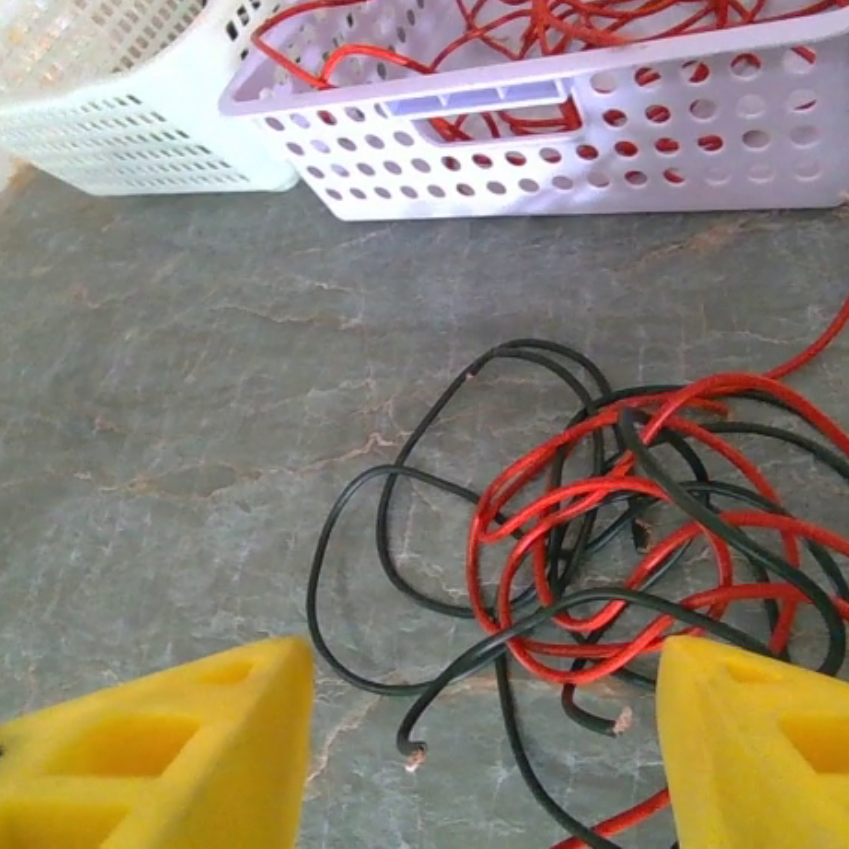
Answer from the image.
In camera terms, does the TCP go up or down to point at the lilac basket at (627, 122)? Tell me briefly.
=> In the picture, up.
Quick one: is the lilac basket leftward of the tool tip? Answer yes or no.
=> no
